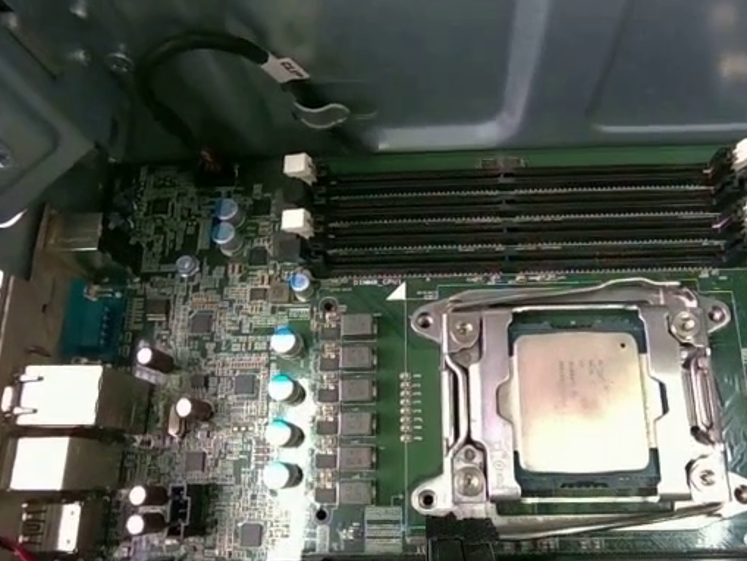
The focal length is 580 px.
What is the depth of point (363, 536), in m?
0.174
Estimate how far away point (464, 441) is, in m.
0.176
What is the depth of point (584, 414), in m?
0.173
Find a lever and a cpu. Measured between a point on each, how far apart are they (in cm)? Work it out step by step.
Lever: pixel (617, 519), depth: about 17.0 cm
Cpu: pixel (581, 397), depth: about 17.4 cm
Gap across the image: about 3.7 cm
Depth gap = 17.4 - 17.0 = 0.4 cm
Distance = sqrt(gap across the image^2 + depth gap^2) = sqrt(3.7^2 + 0.4^2) = 3.7 cm
